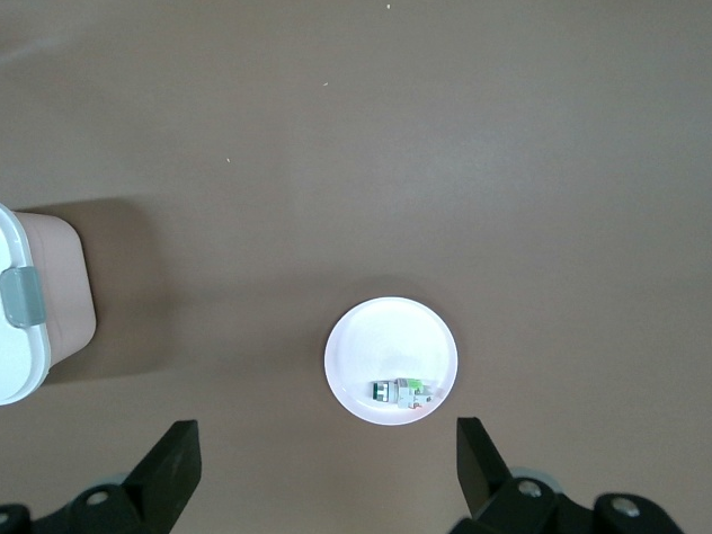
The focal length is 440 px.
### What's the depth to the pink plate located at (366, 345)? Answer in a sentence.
In camera coordinates, the pink plate located at (366, 345) has a depth of 61.3 centimetres.

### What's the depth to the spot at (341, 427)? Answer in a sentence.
In camera coordinates, the spot at (341, 427) has a depth of 63.5 centimetres.

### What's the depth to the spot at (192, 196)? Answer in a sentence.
In camera coordinates, the spot at (192, 196) has a depth of 60.4 centimetres.

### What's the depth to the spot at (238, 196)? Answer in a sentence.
In camera coordinates, the spot at (238, 196) has a depth of 60.2 centimetres.

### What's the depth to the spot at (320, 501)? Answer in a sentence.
In camera coordinates, the spot at (320, 501) has a depth of 64.9 centimetres.

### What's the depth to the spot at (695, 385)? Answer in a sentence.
In camera coordinates, the spot at (695, 385) has a depth of 60.8 centimetres.

